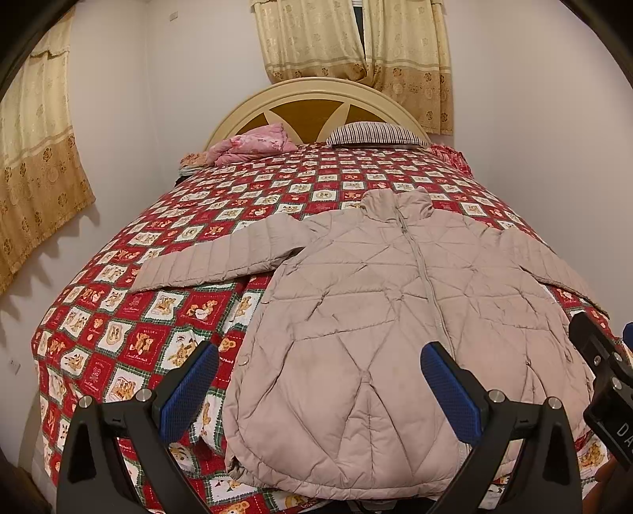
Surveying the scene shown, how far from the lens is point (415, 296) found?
333mm

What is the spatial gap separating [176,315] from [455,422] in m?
0.437

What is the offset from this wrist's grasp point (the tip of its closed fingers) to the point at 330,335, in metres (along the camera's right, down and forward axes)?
(0.014, 0.043, 0.155)

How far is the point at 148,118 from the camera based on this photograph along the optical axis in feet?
5.047

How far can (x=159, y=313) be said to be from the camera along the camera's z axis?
0.385 meters

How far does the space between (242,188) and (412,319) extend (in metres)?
0.868

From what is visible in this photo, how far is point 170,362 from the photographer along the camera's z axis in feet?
0.981

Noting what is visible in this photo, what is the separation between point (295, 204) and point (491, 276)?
570 mm

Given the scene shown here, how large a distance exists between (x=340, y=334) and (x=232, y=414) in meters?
0.155

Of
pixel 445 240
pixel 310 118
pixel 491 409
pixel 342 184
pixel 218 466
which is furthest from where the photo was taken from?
pixel 310 118

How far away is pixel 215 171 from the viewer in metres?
1.298

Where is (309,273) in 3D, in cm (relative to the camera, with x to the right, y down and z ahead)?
(-1.5, 0.5, 39.1)

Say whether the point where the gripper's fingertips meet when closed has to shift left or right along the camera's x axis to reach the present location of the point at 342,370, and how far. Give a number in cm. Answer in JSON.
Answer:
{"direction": "right", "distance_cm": 2.6}

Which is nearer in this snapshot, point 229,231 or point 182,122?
point 229,231

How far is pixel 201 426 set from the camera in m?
0.216

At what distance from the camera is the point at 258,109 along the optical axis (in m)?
1.582

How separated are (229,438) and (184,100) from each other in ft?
8.007

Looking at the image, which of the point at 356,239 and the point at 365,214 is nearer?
the point at 356,239

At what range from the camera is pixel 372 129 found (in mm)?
1366

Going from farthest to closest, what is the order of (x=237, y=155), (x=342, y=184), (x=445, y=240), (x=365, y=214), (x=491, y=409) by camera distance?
(x=237, y=155) → (x=342, y=184) → (x=365, y=214) → (x=445, y=240) → (x=491, y=409)

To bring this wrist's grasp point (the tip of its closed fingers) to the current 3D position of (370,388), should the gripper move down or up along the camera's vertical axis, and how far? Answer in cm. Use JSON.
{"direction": "down", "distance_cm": 8.6}

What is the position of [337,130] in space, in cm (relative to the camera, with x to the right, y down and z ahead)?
(12.4, -91.5, 139.7)

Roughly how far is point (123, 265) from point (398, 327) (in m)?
0.716

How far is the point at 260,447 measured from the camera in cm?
17.4

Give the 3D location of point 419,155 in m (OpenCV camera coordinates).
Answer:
(0.608, -0.690, 1.254)

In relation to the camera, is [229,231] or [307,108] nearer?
[229,231]

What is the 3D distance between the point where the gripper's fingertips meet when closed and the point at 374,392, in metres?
0.139
